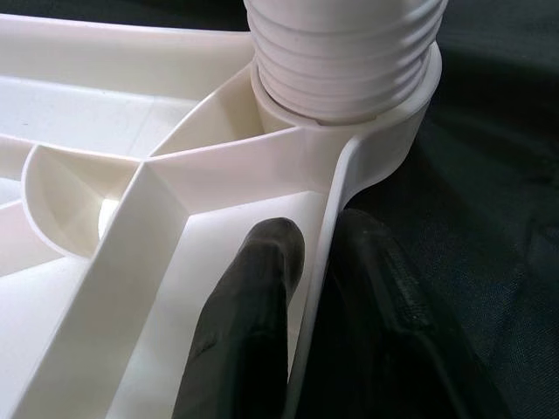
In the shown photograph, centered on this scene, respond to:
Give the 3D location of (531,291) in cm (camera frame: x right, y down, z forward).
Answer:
(7.3, 2.4, 10.4)

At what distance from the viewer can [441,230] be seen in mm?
119

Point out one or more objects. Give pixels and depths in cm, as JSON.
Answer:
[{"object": "threaded socket", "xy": [340, 65], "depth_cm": 8.5}]

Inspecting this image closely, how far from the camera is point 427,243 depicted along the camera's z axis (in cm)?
11.8

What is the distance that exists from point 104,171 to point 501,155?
150 millimetres

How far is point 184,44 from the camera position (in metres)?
0.154

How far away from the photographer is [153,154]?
12.5cm

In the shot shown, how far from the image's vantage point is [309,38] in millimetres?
78

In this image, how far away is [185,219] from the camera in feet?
0.481

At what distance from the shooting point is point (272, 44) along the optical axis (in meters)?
0.085

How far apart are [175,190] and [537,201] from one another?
0.127 metres

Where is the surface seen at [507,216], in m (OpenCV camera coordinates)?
(0.075, 0.002, 0.118)

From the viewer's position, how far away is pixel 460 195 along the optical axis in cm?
12.5

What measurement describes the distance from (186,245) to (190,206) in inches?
0.62

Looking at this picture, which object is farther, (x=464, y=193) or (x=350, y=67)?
(x=464, y=193)

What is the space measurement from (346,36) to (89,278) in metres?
0.095

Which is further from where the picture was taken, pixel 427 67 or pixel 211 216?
pixel 211 216
